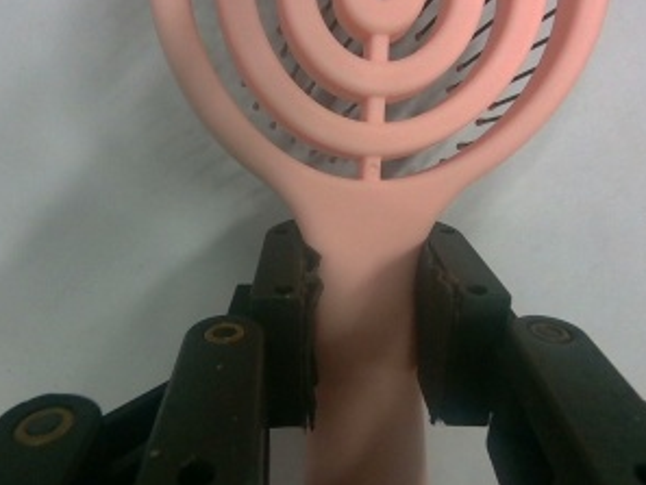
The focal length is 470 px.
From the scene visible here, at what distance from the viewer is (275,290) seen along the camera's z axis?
0.07m

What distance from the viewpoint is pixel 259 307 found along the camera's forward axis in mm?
67

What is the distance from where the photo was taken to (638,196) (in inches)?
4.46

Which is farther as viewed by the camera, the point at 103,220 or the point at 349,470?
the point at 103,220

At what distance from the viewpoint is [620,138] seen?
11.2 centimetres

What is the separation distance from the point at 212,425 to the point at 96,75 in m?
0.09

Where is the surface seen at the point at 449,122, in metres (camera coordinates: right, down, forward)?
(0.019, -0.018, 0.071)

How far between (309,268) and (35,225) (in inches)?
2.83

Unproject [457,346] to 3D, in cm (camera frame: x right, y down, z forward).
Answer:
(2.0, 1.5, 6.9)

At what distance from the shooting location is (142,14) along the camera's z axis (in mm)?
104

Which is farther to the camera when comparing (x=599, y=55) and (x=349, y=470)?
(x=599, y=55)

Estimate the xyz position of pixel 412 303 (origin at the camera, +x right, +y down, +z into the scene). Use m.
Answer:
(0.015, 0.010, 0.080)

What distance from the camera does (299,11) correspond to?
65 millimetres

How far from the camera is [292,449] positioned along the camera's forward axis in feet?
0.35

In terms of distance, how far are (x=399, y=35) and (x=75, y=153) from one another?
0.08 metres

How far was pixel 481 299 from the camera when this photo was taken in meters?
0.07

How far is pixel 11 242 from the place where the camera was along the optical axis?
10.8 cm

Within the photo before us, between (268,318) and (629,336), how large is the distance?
97 mm

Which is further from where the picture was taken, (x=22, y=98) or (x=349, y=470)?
(x=22, y=98)

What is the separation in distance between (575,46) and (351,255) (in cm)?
4.5

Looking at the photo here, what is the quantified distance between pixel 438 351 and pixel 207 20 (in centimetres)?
7.4
